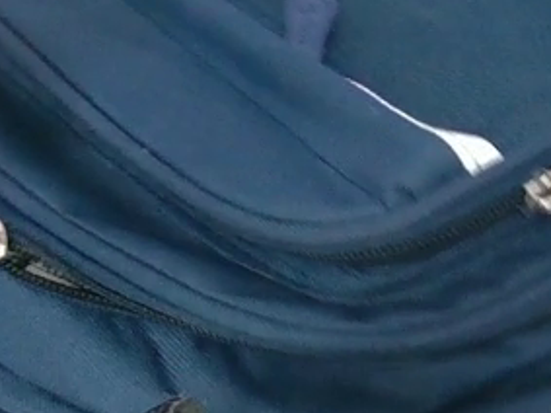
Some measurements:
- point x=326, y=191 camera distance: 19 cm
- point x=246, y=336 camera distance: 19 cm
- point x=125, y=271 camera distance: 20 cm
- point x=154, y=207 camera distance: 21 cm
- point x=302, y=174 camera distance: 20 cm
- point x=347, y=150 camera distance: 20 cm
